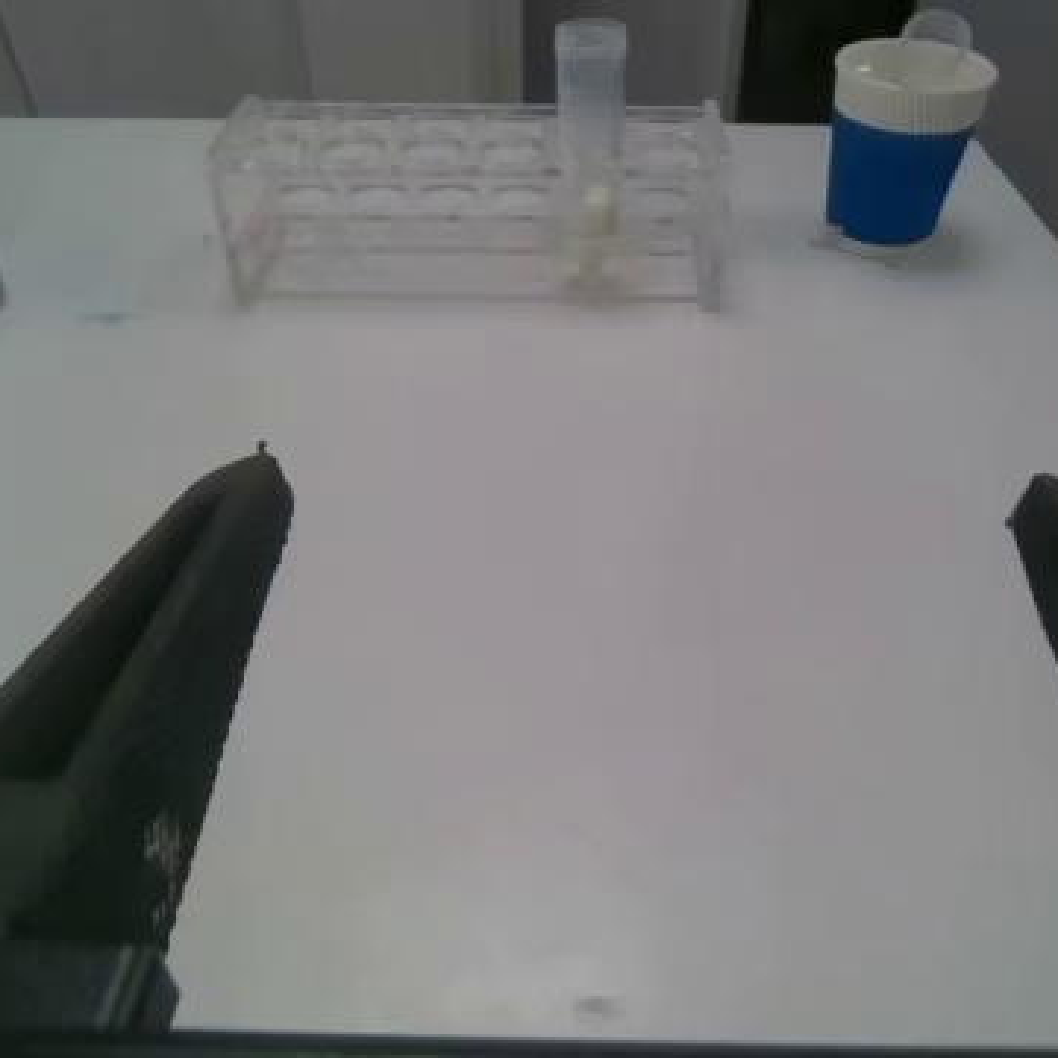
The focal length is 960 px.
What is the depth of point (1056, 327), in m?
0.46
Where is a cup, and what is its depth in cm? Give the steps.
Pixel: (915, 83)
Edge pixels: (833, 141), (962, 149)
Span in the image = sqrt((962 - 833)**2 + (149 - 141)**2) = 129 px
Actual span ~ 6.3 cm
Distance = focal length * actual span / span in the image = 960 * 6.3 / 129 = 46.9 cm
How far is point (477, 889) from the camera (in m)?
0.26
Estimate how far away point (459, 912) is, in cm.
25.1
